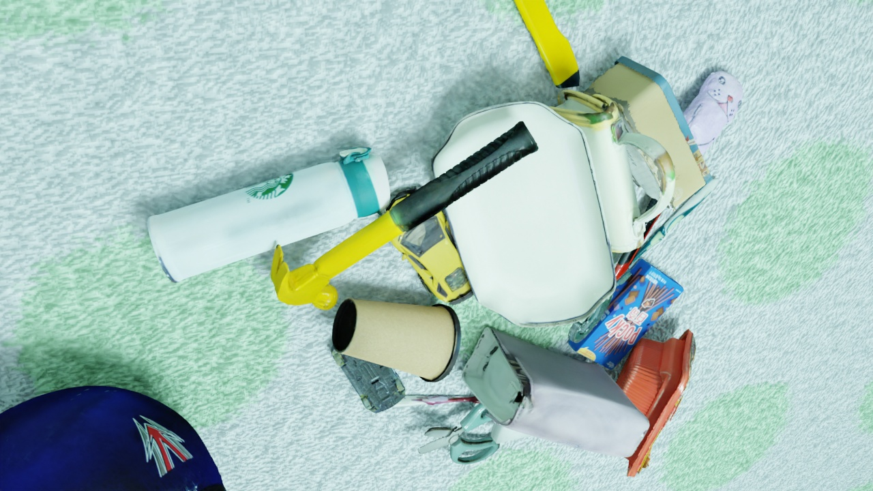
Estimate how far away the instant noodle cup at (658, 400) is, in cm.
88.4
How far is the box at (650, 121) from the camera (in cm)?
68.9
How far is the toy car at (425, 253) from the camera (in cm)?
70.3
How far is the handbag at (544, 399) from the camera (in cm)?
80.1
